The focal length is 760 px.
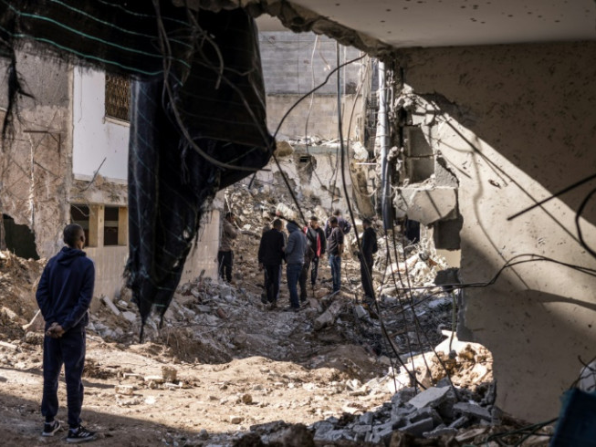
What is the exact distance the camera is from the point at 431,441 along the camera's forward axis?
5.20m

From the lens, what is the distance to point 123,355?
977 centimetres

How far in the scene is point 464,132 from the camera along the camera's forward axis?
17.9ft

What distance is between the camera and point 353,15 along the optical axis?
4.53 meters

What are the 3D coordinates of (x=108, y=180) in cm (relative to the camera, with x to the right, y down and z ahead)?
(-303, -69, 1217)

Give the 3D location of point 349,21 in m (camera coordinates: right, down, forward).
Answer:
(0.31, -1.24, 4.70)

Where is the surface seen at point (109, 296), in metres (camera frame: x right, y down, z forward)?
(-2.98, 1.15, 12.08)

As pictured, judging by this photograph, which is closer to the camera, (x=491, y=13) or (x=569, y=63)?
(x=491, y=13)

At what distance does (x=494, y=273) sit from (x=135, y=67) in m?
2.94

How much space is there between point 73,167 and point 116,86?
198 cm

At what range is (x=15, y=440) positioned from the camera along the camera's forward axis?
5884mm

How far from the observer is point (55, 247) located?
10778 mm

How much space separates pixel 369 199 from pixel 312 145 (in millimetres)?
14730

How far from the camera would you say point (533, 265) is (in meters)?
5.31

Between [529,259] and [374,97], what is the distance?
4686 mm

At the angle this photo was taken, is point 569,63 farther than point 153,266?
Yes

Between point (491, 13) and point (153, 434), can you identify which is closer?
point (491, 13)

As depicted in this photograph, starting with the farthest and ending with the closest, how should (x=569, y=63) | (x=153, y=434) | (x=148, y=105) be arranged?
(x=153, y=434) → (x=569, y=63) → (x=148, y=105)

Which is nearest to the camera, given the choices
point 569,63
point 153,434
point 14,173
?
point 569,63

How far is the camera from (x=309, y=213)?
2482cm

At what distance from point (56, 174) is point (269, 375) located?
4.16 meters

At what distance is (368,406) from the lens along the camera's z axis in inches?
305

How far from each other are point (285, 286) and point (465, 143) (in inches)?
491
